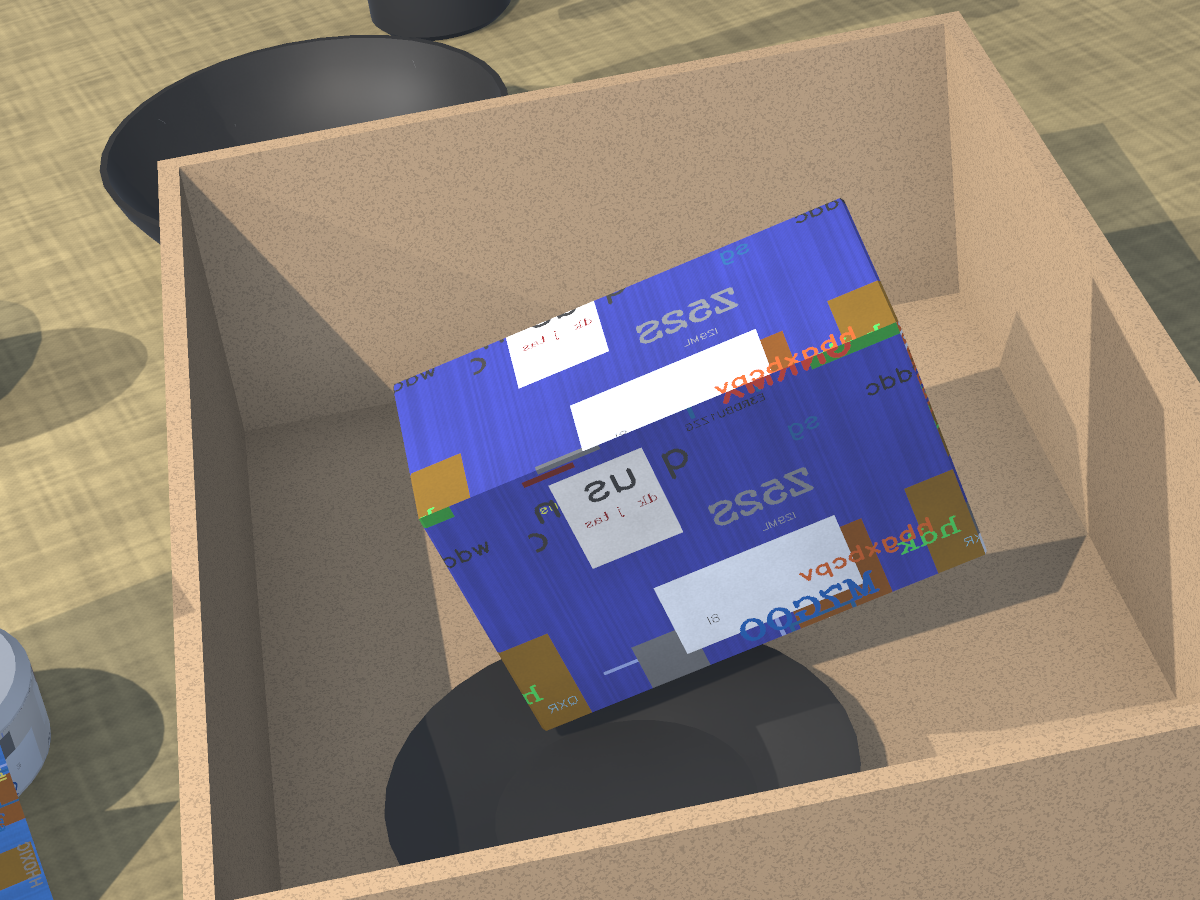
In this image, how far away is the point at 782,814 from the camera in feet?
2.08

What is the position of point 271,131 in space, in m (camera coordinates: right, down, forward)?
(-0.148, -0.144, 1.180)

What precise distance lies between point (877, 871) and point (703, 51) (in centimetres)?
65.6

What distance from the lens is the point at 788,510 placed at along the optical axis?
78.6 cm

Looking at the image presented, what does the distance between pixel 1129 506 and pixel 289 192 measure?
32.9cm

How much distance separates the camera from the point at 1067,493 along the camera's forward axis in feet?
3.00

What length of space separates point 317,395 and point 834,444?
0.974 ft

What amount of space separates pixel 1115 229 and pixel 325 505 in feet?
1.12

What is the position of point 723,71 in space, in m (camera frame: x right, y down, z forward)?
(0.045, -0.139, 0.960)

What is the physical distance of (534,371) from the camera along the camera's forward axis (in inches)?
31.12

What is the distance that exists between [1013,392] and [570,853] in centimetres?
39.2

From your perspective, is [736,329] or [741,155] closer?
[736,329]

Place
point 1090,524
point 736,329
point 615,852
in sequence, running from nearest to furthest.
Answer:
point 615,852, point 736,329, point 1090,524

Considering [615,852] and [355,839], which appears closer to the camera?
[615,852]

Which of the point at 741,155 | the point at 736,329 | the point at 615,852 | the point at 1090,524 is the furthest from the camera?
the point at 741,155

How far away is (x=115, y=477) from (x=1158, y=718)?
0.49 m

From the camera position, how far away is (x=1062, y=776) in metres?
0.64

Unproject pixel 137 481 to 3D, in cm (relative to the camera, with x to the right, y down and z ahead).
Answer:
(-17.7, 1.2, 100.0)

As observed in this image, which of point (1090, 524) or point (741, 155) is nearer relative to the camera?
point (1090, 524)

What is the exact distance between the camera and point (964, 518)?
80.1 cm

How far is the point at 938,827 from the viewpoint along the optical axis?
644 mm

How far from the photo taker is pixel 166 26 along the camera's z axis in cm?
133.5

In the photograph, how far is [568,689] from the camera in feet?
2.68
